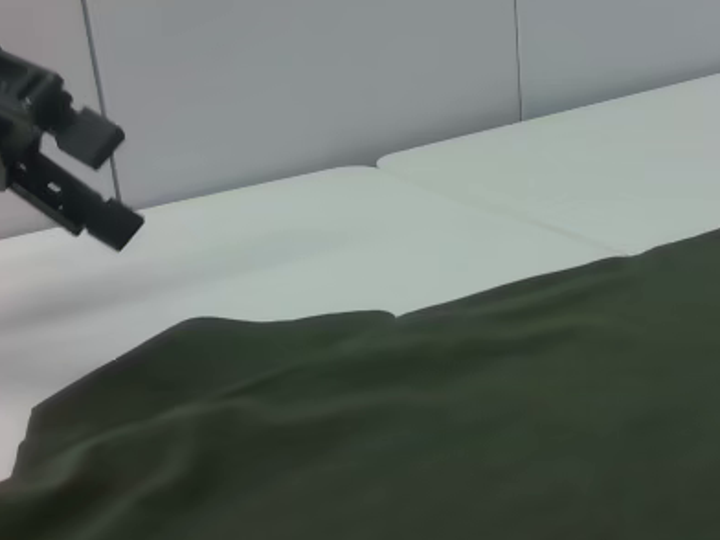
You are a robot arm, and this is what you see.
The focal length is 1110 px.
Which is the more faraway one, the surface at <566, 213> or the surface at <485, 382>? The surface at <566, 213>.
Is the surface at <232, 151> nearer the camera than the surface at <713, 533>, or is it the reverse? The surface at <713, 533>.
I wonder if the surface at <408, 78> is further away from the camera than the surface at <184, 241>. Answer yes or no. Yes.
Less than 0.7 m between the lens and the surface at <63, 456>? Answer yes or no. Yes.
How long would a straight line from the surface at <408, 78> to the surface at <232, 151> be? 0.177 m.
